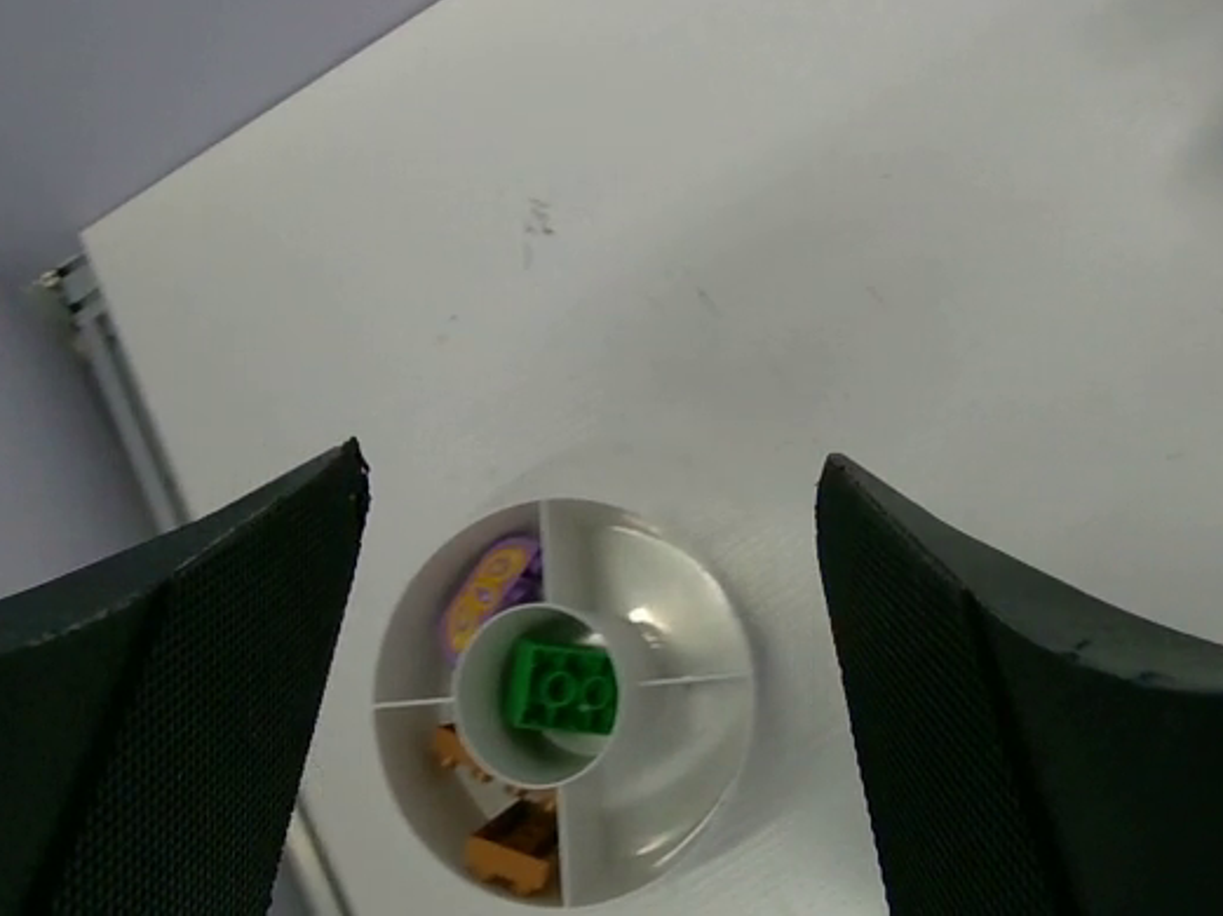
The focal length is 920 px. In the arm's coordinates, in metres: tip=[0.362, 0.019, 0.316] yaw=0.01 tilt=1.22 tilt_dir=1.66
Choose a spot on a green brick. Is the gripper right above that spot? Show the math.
Green brick: pixel (562, 689)
Spot straight below the gripper: (751, 607)
Offset right in the picture ≈ -0.070 m
Offset up in the picture ≈ -0.037 m
Picture right, in the arm's axes = (cos(yaw), sin(yaw)) = (cos(0.01), sin(0.01)) = (1.000, 0.010)
Picture up, in the arm's axes = (-sin(yaw), cos(yaw)) = (-0.010, 1.000)
Move = offset right · picture right + offset up · picture up = -0.070 · (1.000, 0.010) + (-0.037) · (-0.010, 1.000) = (-0.070, -0.038) m
Goal = tip + move = (0.362, 0.019) + (-0.070, -0.038) = (0.292, -0.019) m
Distance to move = √((-0.070)² + (-0.038)²) = 0.080 m
Lined up (within 0.02 m)? 0.080 ≥ 0.02, so no
